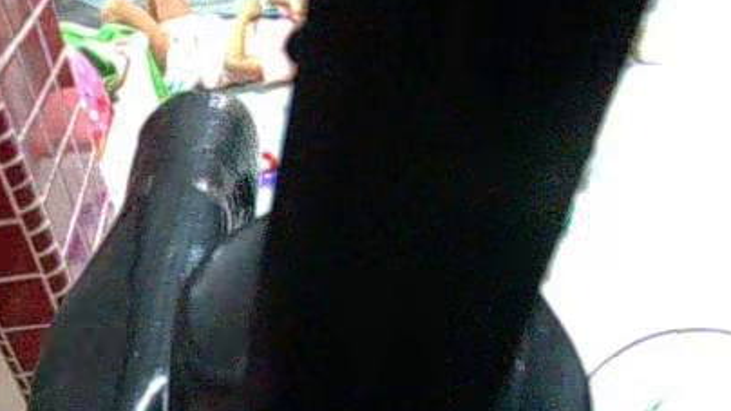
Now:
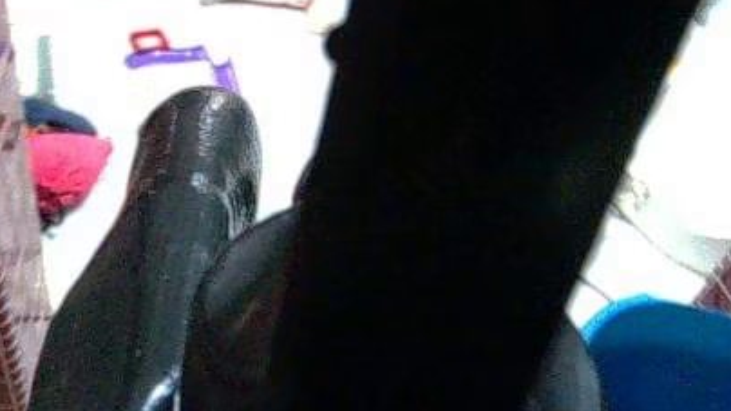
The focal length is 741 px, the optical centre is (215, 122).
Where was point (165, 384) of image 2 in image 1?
moved
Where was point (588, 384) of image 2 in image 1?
on the gripper
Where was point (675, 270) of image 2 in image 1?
out of view
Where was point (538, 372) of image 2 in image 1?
on the gripper
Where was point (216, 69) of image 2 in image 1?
hidden
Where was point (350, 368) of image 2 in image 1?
on the gripper
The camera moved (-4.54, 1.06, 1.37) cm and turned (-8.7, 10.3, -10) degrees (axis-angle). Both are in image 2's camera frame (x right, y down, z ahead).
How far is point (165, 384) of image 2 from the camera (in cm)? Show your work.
Same point in image 1: it moved, so can't triangulate
Estimated depth ≈ 6.3 cm
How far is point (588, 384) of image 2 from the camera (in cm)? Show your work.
Same point in image 1: it moves with the camera, so can't triangulate
Estimated depth ≈ 5.7 cm
